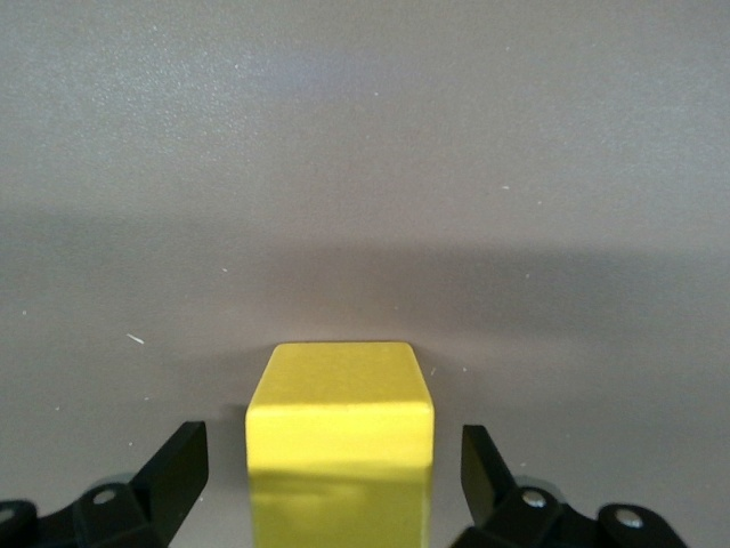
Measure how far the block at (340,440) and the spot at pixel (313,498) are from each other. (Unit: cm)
approximately 1.9 centimetres
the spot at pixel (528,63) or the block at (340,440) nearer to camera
the block at (340,440)
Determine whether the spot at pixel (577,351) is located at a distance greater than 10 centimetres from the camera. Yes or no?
yes
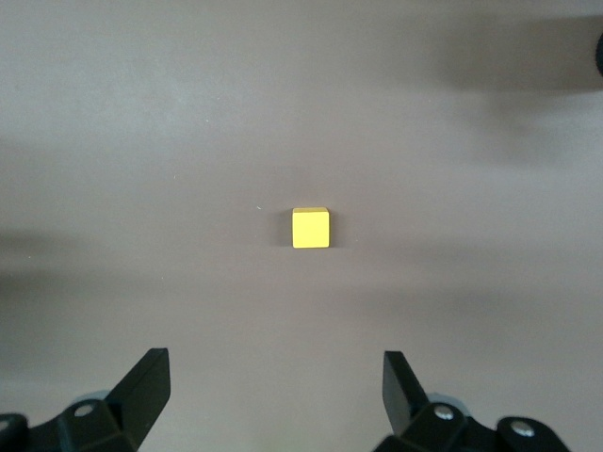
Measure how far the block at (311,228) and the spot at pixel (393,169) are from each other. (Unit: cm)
approximately 14.9 centimetres
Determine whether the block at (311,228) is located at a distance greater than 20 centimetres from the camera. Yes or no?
yes
